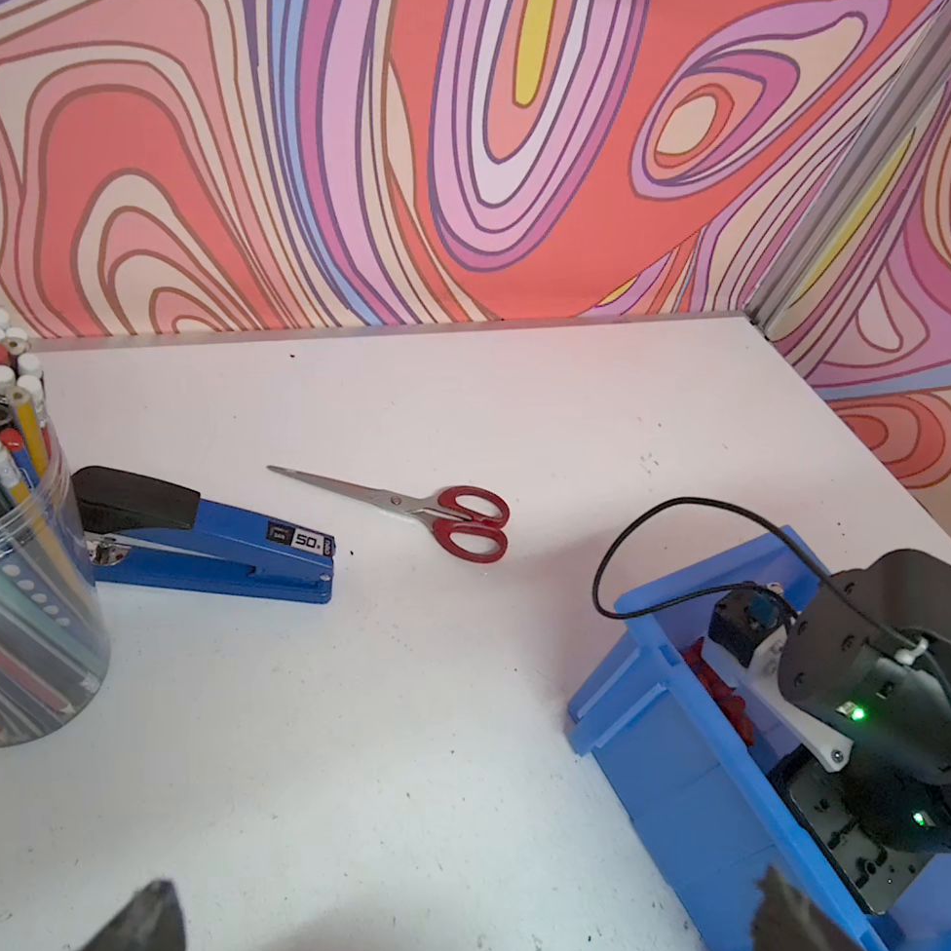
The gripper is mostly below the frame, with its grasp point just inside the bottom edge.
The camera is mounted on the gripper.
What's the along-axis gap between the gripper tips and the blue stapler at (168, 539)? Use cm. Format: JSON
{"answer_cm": 26.7}
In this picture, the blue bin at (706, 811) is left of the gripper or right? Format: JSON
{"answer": "right"}
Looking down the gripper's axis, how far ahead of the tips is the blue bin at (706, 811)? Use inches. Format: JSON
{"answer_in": 7.1}
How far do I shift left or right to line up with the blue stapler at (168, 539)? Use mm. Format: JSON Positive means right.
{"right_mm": -164}
